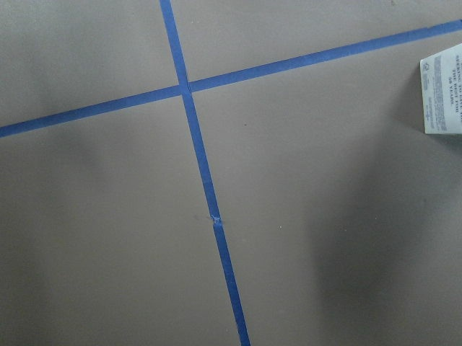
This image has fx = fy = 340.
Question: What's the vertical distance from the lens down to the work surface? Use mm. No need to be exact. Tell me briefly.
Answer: The lens's height over the work surface is 330 mm.

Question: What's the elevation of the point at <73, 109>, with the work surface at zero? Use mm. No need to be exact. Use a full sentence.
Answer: Measured up from the work surface, the point at <73, 109> is at 0 mm.

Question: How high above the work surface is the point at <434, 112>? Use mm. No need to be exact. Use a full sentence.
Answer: Measured up from the work surface, the point at <434, 112> is at 19 mm.

